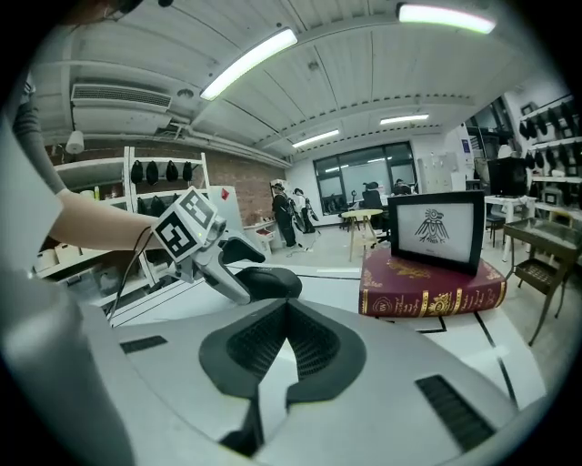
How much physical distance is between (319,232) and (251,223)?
80.80 inches

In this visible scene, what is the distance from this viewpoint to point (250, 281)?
25.3cm

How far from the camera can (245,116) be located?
2205 millimetres

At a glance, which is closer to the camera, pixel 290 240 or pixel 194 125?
pixel 194 125

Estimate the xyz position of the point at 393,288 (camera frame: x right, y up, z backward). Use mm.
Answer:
(133, -75, -148)

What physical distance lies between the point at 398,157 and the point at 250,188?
16.239ft

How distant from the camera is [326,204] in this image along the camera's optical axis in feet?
16.03

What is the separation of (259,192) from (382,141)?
14.125 ft

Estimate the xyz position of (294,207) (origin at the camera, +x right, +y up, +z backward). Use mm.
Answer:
(67, 579, -3246)

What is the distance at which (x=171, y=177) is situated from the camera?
124.4 cm

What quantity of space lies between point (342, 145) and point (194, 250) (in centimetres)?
535.6

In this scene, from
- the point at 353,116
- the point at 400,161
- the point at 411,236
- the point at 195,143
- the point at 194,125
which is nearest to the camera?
the point at 411,236

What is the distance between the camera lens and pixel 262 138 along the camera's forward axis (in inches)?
128.90

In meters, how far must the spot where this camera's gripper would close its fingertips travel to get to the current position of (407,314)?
0.17

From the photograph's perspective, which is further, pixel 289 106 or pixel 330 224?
pixel 330 224

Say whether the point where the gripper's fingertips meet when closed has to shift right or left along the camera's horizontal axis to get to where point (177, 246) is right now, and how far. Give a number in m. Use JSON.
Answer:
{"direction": "left", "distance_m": 0.146}

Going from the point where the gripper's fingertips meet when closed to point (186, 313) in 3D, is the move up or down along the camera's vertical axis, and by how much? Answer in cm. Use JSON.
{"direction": "down", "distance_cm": 13.0}

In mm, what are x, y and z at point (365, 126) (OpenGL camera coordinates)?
(2179, 3083, -3196)

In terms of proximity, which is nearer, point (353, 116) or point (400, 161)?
point (353, 116)

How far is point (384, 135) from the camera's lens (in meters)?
3.47

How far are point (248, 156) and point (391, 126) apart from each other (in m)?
4.38

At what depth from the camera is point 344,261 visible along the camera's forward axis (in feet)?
6.81

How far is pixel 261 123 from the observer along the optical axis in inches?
100.48

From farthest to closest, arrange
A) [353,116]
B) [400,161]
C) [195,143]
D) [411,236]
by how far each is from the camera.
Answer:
1. [400,161]
2. [353,116]
3. [195,143]
4. [411,236]

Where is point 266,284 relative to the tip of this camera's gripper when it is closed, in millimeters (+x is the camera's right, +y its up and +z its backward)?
(-37, -42, -128)

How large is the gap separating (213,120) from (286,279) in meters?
3.20

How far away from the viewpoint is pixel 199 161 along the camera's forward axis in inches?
63.40
